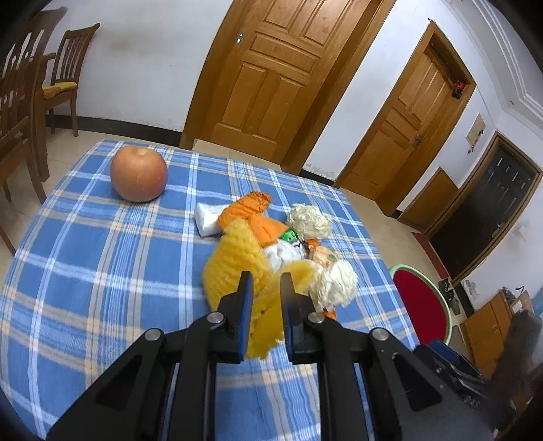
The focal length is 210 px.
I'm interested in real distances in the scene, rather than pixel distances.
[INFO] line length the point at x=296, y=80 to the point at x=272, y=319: 171 centimeters.
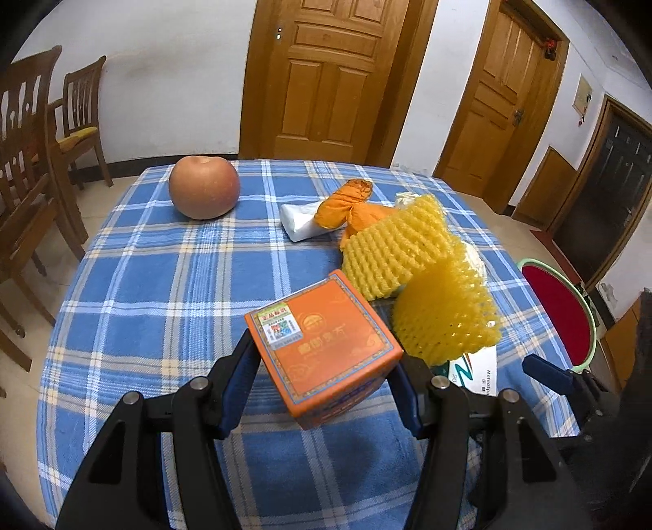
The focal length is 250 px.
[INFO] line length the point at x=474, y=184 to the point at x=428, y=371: 248 centimeters.
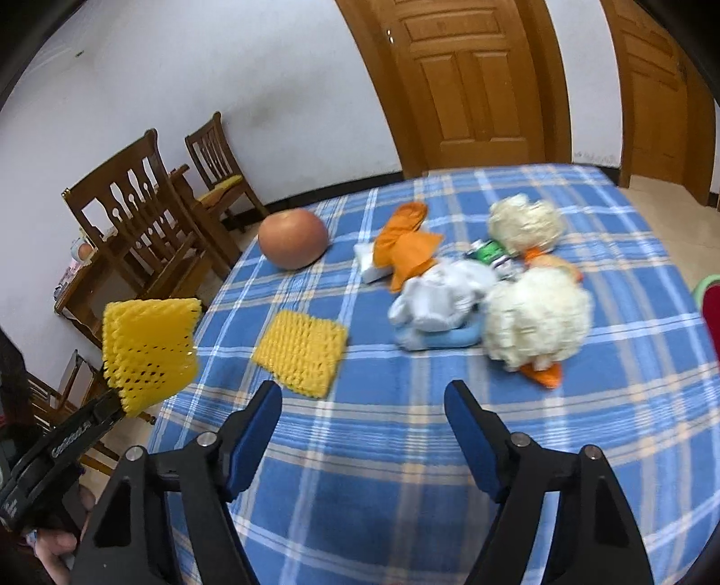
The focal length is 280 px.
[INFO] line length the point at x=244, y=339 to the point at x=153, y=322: 13 centimeters.
